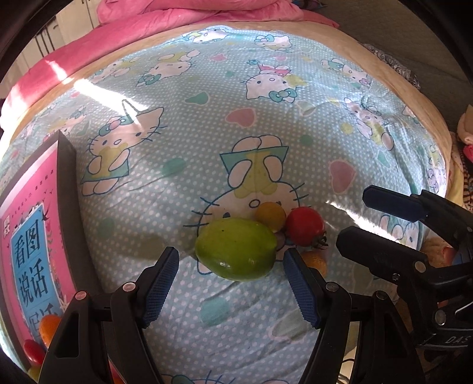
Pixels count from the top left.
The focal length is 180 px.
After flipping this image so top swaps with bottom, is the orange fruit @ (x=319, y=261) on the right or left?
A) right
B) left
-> A)
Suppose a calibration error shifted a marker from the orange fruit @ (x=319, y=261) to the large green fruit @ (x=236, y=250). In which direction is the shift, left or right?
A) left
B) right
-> A)
